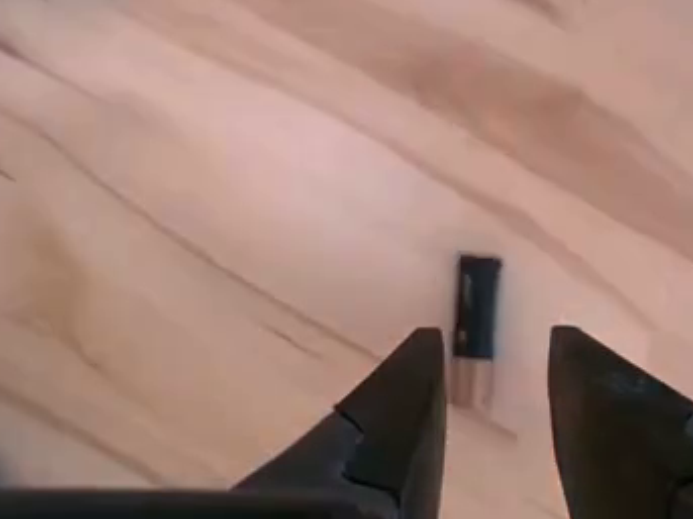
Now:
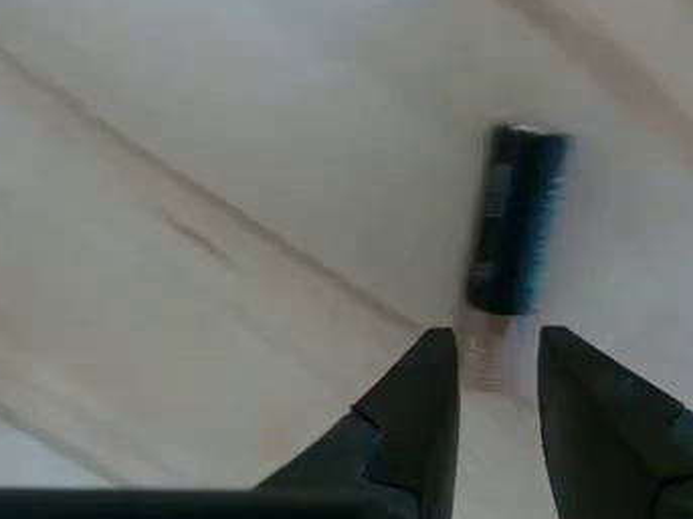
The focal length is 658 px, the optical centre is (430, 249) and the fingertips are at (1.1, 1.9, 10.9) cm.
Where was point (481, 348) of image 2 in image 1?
[461, 381]
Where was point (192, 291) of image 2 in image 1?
[284, 374]
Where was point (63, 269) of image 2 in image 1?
[203, 367]
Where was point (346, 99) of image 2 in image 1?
[372, 250]
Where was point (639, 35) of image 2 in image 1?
[532, 207]
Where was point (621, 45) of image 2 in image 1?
[523, 212]
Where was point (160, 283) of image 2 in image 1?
[264, 371]
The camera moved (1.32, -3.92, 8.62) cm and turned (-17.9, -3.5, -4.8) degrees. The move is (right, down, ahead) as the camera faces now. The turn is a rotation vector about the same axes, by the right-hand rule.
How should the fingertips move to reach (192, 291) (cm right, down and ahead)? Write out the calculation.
Match in image 1: (284, 374)
Lens distortion: small
Without the rotation = (284, 374) rotated by (17.9, 3.5, 4.8) degrees = (326, 156)
Shift in y = 156 - 291 = -135 px
Pixels from centre = 156 - 249 = -93 px
Depth = (focal length × move down - pixels from centre × move ahead) / shift = (658 × (-3.92) - (-93) × 8.62) / (-135) = (-2579.36 - (-801.66)) / (-135) = -1777.7 / (-135) = 13.2 cm
Right of the camera = (x - centre x) × depth / focal length = (192 - 430) × 13.2 / 658 = -4.8 cm
Down from the camera = (y - centre y) × depth / focal length = (291 - 249) × 13.2 / 658 = 0.8 cm
Offset = (right, down, depth) - fingertips = (-4.8, 0.8, 13.2) - (1.1, 1.9, 10.9) = (-5.9, -1.1, 2.3) cm
Between the fingers? no
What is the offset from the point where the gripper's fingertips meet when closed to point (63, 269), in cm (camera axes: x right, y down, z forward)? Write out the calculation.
Match in image 1: (203, 367)
Lens distortion: small
Without the rotation = (203, 367) rotated by (17.9, 3.5, 4.8) degrees = (248, 142)
Shift in x = 248 - 63 = 185 px
Pixels from centre = 248 - 430 = -182 px
Depth = (focal length × move right - pixels from centre × move ahead) / shift = (658 × 1.32 - (-182) × 8.62) / 185 = (868.56 - (-1568.84)) / 185 = 2437.4 / 185 = 13.2 cm
Right of the camera = (x - centre x) × depth / focal length = (63 - 430) × 13.2 / 658 = -7.4 cm
Down from the camera = (y - centre y) × depth / focal length = (269 - 249) × 13.2 / 658 = 0.4 cm
Offset = (right, down, depth) - fingertips = (-7.4, 0.4, 13.2) - (1.1, 1.9, 10.9) = (-8.5, -1.5, 2.3) cm
Between the fingers? no
